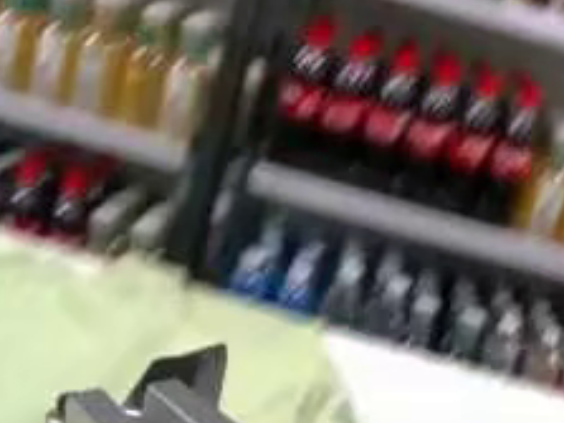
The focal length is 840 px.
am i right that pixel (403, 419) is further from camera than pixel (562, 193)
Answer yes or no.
No.
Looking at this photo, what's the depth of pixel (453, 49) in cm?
132.7
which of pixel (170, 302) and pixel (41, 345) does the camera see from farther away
pixel (170, 302)
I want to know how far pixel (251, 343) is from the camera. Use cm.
49.6
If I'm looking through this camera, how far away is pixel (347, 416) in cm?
44.7
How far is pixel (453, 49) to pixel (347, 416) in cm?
98.5
